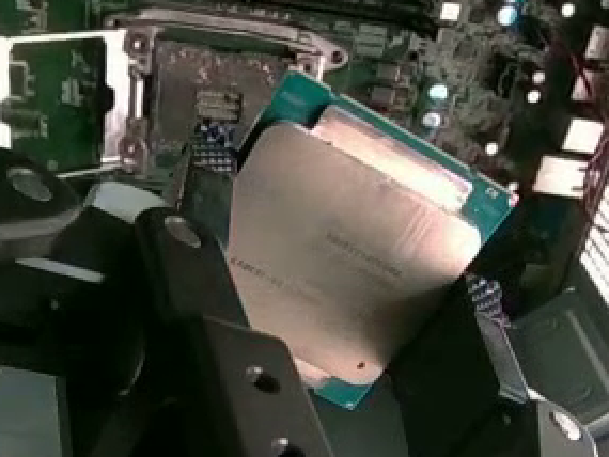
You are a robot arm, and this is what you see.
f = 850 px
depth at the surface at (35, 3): 0.35 m
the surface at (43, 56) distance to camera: 0.37 m
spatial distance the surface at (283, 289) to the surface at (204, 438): 0.07 m
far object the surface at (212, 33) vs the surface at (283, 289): the surface at (212, 33)
